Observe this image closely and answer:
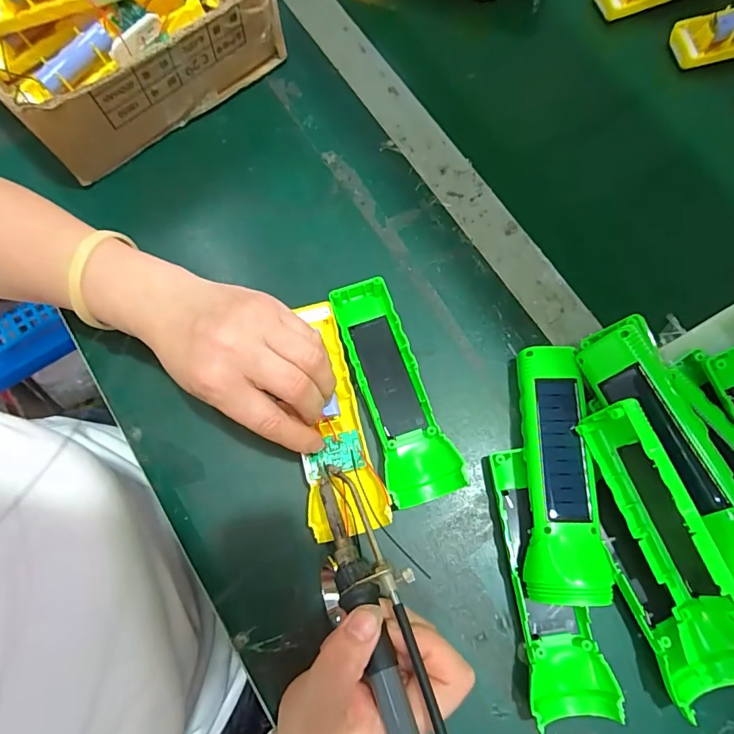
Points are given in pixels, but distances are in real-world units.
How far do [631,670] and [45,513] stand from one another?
13.56 inches

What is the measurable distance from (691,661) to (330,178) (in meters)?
0.417

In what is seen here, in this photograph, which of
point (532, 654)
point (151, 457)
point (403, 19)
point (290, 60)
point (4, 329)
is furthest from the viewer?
point (4, 329)

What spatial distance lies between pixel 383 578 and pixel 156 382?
22.8cm

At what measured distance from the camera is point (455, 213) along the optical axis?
379 millimetres

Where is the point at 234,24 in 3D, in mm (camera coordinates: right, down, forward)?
(-97, -253, 372)

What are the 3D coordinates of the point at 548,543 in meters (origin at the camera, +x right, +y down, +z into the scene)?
(0.111, 0.109, 0.269)

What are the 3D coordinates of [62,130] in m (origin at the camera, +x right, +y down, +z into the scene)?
(-0.213, -0.164, 0.350)

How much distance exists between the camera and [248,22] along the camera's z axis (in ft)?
1.241

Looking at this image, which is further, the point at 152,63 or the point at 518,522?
the point at 152,63

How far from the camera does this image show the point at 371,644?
0.207m

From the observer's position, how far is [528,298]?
0.356 meters

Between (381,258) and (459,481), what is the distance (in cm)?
18.3

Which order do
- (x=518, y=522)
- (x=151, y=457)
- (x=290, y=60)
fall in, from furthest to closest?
(x=290, y=60), (x=151, y=457), (x=518, y=522)

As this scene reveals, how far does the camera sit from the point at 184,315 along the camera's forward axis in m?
0.268

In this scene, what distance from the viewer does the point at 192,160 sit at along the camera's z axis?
421mm

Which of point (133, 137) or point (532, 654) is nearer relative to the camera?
point (532, 654)

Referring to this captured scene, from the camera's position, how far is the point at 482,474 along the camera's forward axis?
31.6cm

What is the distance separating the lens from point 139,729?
8.35 inches

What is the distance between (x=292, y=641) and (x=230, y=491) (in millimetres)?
107

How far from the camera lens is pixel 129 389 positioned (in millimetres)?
350

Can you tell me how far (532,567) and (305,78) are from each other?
437 millimetres

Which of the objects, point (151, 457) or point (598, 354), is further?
point (151, 457)
